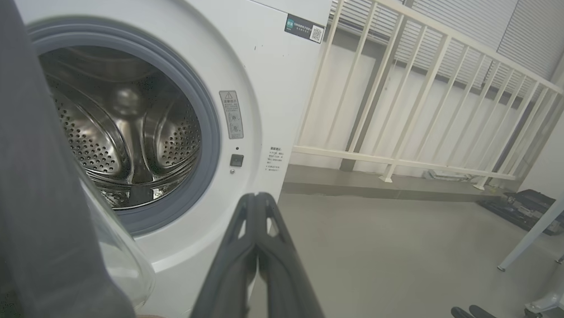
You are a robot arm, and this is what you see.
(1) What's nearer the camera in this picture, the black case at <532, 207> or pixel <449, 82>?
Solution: pixel <449, 82>
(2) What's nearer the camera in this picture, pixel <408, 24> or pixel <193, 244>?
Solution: pixel <193, 244>
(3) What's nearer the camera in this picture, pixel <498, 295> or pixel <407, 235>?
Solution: pixel <498, 295>
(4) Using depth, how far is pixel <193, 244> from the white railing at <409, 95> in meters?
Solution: around 1.4 m
